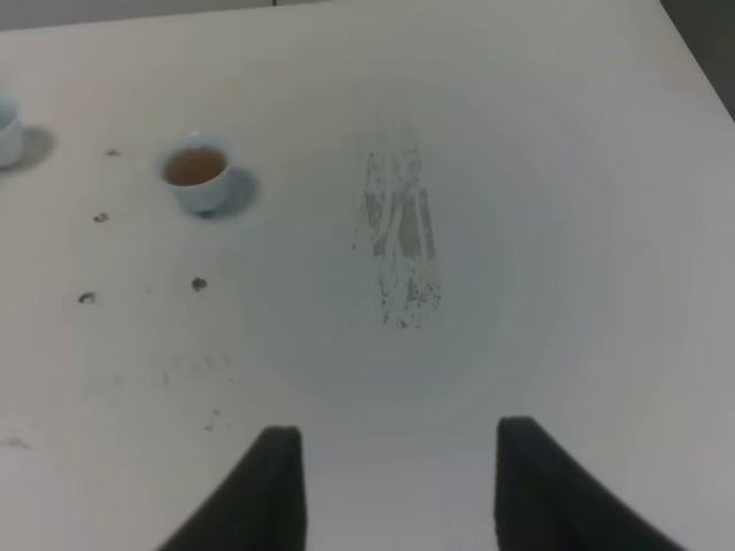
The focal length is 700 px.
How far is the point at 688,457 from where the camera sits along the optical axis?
386mm

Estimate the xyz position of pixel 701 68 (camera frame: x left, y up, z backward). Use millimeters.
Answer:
(-286, 181, -611)

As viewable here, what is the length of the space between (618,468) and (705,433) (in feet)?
0.185

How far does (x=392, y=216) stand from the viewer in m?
0.510

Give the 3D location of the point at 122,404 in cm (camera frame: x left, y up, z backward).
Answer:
(14.8, -7.6, -42.1)

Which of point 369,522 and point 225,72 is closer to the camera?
point 369,522

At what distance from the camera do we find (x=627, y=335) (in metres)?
0.438

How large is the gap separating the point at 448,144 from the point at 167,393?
0.946 ft

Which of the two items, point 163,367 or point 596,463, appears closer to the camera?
point 596,463

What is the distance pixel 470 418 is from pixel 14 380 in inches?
10.99

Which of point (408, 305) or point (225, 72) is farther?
point (225, 72)

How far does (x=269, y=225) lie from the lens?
51.0 centimetres

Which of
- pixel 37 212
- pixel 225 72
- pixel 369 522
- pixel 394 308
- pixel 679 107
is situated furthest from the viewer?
pixel 225 72

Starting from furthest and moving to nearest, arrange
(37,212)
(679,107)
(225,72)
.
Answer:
(225,72) → (679,107) → (37,212)

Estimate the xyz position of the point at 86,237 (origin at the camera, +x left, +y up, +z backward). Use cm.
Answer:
(20.5, 2.9, -51.0)

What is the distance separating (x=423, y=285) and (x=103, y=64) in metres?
0.387

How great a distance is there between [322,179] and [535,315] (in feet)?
0.642

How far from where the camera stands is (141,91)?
2.030 feet

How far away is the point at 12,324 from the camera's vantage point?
18.23 inches

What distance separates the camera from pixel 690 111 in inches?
22.49

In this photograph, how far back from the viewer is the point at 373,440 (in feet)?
1.310

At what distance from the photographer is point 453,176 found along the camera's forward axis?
1.755 ft

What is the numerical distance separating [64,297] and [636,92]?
47.4 centimetres
